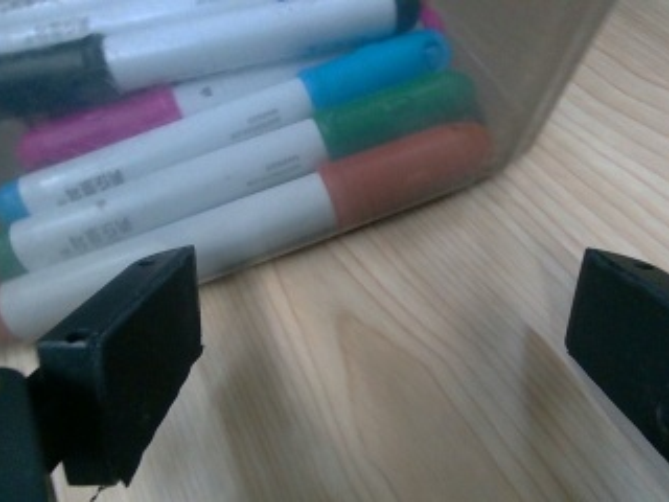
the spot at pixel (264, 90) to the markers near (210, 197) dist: 0.03 metres.
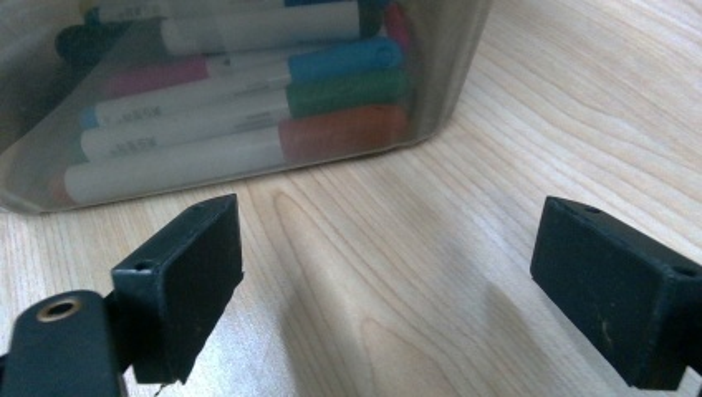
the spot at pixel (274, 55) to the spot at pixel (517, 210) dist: 0.10 metres.
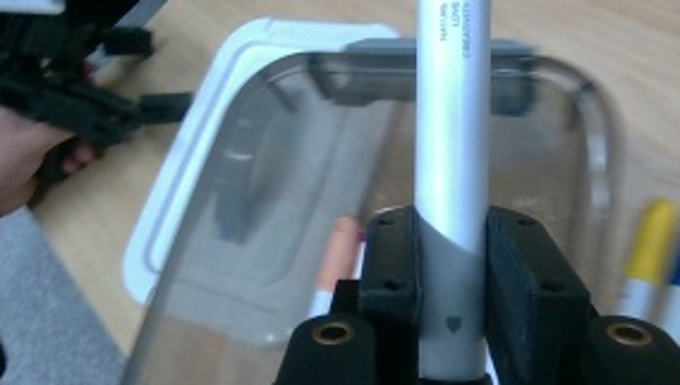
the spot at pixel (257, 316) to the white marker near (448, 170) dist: 0.26 metres.
